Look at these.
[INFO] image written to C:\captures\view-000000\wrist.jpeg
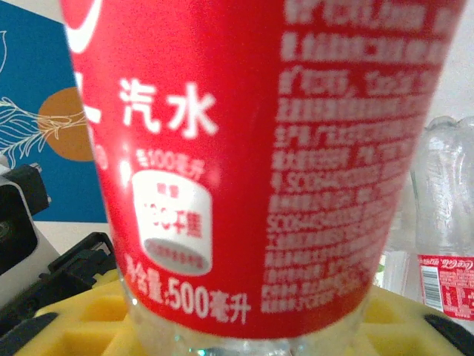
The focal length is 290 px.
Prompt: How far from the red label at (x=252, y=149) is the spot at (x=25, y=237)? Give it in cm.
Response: Straight line: 13.6 cm.

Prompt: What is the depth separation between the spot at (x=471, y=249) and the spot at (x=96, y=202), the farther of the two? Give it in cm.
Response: That's about 46.8 cm.

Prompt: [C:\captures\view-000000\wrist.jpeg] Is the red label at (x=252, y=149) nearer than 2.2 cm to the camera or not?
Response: no

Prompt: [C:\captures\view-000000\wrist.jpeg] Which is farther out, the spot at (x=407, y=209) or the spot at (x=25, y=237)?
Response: The spot at (x=407, y=209).

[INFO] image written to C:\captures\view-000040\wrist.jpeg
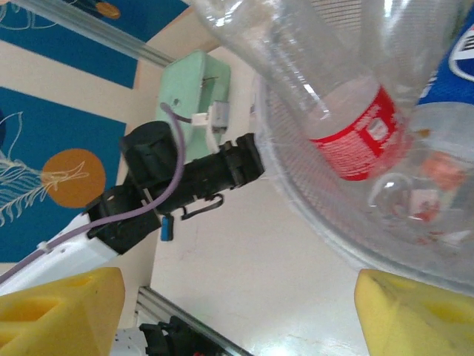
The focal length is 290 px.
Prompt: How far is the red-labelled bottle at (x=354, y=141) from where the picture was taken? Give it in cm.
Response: About 18.5 cm from the camera.

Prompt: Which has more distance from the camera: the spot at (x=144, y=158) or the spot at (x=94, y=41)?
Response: The spot at (x=94, y=41) is farther.

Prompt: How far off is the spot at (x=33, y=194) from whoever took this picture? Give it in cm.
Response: 71.9 cm or so.

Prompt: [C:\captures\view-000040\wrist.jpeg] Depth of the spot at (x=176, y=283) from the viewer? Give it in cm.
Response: Approximately 75.5 cm.

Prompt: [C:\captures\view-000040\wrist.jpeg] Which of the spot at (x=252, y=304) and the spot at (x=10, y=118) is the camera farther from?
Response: The spot at (x=10, y=118), it's more distant.

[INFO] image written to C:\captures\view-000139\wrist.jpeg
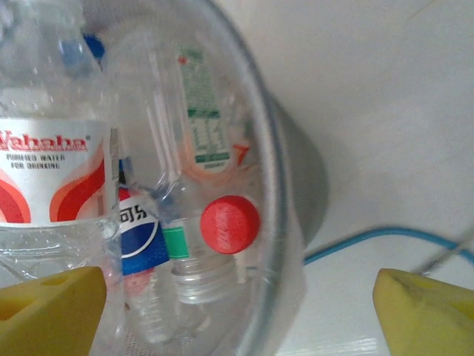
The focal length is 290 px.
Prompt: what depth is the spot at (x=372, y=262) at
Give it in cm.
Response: Depth: 34.1 cm.

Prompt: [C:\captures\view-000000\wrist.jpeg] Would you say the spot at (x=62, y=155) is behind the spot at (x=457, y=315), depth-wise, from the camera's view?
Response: yes

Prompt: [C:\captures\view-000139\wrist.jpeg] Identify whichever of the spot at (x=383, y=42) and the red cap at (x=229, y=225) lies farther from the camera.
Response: That's the spot at (x=383, y=42).

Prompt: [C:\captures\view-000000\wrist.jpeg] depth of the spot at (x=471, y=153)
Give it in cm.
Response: Looks like 22.4 cm.

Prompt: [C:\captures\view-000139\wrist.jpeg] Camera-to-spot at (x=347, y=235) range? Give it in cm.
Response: Its depth is about 35.3 cm.

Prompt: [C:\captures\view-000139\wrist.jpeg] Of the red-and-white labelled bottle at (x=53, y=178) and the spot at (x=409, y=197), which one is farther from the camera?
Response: The spot at (x=409, y=197) sits farther back.

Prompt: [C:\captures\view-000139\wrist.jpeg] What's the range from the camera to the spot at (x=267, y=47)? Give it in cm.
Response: It's about 40.2 cm away.

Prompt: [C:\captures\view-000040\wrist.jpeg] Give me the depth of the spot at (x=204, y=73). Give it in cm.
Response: Roughly 68.0 cm.

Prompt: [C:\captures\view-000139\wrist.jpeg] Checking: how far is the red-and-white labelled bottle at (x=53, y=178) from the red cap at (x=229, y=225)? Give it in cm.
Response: About 8.4 cm.

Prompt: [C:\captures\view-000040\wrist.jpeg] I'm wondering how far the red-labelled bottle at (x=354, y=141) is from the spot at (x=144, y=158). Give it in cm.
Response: roughly 24.6 cm

